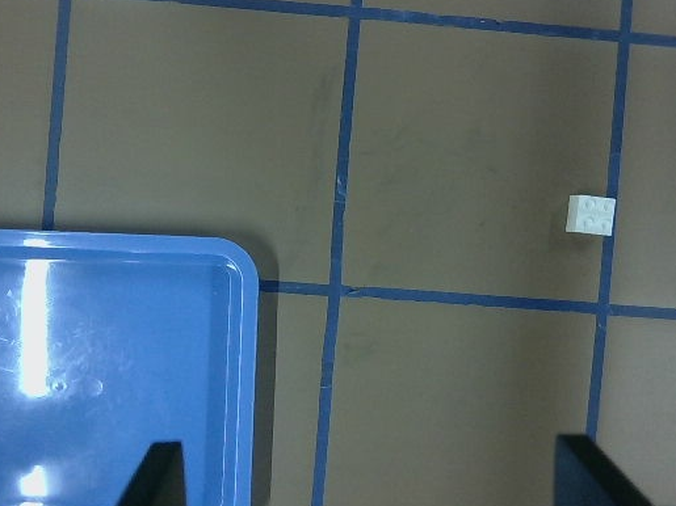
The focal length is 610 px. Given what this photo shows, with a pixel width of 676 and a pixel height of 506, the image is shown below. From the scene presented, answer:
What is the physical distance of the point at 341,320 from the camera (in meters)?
0.529

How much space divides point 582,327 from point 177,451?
0.475m

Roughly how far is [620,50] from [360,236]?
10.97 inches

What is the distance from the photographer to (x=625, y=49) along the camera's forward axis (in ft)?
1.746

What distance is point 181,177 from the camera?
0.511 meters

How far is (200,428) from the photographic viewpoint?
52.3 cm

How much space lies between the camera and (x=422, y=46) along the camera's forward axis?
0.519 m

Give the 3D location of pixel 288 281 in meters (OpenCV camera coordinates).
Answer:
(-0.043, 0.024, 0.523)

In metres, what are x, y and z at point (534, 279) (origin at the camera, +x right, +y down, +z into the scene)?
(0.172, 0.023, 0.539)

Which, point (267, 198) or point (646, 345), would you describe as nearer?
point (267, 198)

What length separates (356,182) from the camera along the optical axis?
52.2 cm

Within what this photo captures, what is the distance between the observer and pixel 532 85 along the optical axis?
1.732 ft

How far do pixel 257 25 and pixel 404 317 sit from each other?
27.9 cm

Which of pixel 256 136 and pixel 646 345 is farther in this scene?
pixel 646 345

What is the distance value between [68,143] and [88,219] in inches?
2.58

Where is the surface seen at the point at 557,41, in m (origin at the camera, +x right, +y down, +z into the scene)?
(0.189, -0.183, 0.527)

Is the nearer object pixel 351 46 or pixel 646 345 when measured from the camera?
pixel 351 46

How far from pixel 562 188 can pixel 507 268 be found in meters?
0.085

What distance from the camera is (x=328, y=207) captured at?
52.2 centimetres

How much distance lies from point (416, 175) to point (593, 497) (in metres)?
0.415

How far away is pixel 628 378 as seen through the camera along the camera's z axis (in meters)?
0.551
